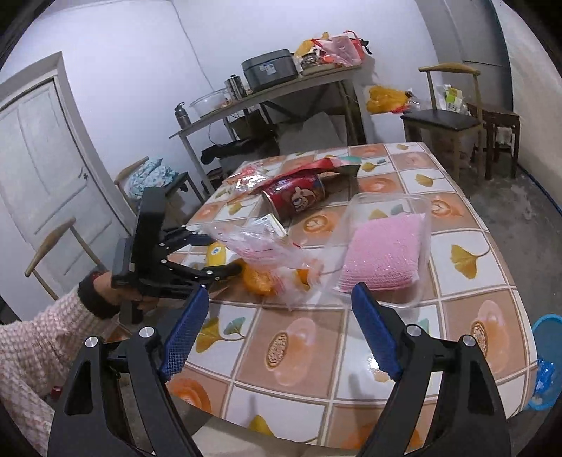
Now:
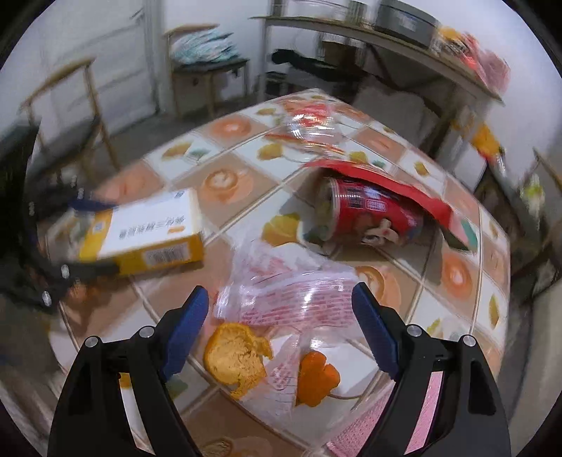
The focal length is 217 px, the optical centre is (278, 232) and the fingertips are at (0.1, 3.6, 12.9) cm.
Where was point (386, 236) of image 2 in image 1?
[303, 194]
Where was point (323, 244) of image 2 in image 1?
[282, 224]
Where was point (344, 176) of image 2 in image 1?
[266, 185]
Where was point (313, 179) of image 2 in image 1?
[263, 204]
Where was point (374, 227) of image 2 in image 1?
[293, 194]
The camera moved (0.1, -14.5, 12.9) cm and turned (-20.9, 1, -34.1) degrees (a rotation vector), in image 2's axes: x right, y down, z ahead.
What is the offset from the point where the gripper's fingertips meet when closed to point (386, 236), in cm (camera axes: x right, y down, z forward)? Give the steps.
Match in image 1: (303, 194)
Lens distortion: small
With the camera's turn undone = (303, 194) rotated by (20.9, -1, 34.1) degrees = (346, 132)
Parallax in y = 132 - 236 = -104 px
Pixels from centre = 132 - 232 = -100 px
Depth = (focal length * move down - pixels from centre * move ahead) / parallax = (217 * (-14.5) - (-100) * 12.9) / (-104) = (-3146.5 - (-1290)) / (-104) = -1856.5 / (-104) = 17.9 cm
Right of the camera ~ 9.7 cm
Down from the camera ~ 0.3 cm
From the fingertips = (right, down, depth) - fingertips = (9.7, 0.3, 17.9) - (0.1, 3.6, 12.9) = (9.6, -3.3, 5.0) cm
Would closing now pinch that exact spot? no
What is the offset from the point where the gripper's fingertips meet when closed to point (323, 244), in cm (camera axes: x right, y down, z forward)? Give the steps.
Match in image 1: (282, 224)
Lens distortion: small
With the camera's turn undone = (282, 224) rotated by (20.9, -1, 34.1) degrees = (307, 148)
Parallax in y = 148 - 244 = -96 px
Pixels from centre = 148 - 232 = -84 px
Depth = (focal length * move down - pixels from centre * move ahead) / parallax = (217 * (-14.5) - (-84) * 12.9) / (-96) = (-3146.5 - (-1083.6)) / (-96) = -2062.9 / (-96) = 21.5 cm
Right of the camera = (x - centre x) * depth / focal length = (323 - 278) * 21.5 / 217 = 4.5 cm
Down from the camera = (y - centre y) * depth / focal length = (244 - 232) * 21.5 / 217 = 1.2 cm
From the fingertips = (right, down, depth) - fingertips = (4.5, 1.2, 21.5) - (0.1, 3.6, 12.9) = (4.4, -2.4, 8.6) cm
Would closing now pinch that exact spot? no
